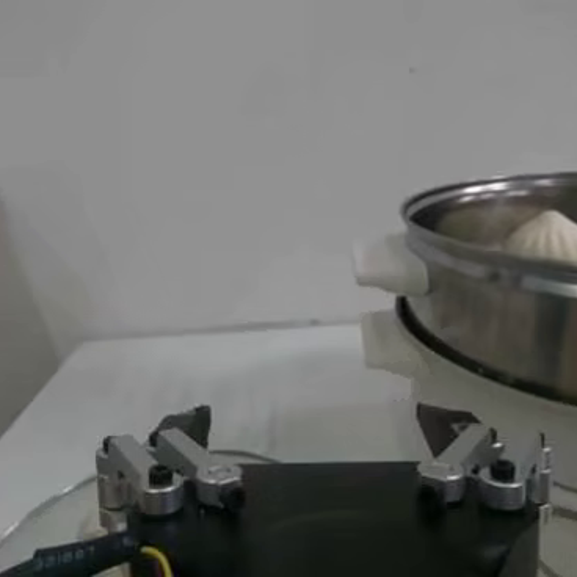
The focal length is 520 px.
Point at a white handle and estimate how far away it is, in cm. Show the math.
Location: (389, 268)
Endpoints: (353, 264), (425, 264)
Size in the image = 425 - 353 = 72 px
Physical size ~ 4.9 cm
Distance = focal length * physical size / size in the image = 520 * 4.9 / 72 = 35.4 cm
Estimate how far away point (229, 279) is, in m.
0.70
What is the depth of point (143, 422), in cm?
52.9
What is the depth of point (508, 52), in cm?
60.2
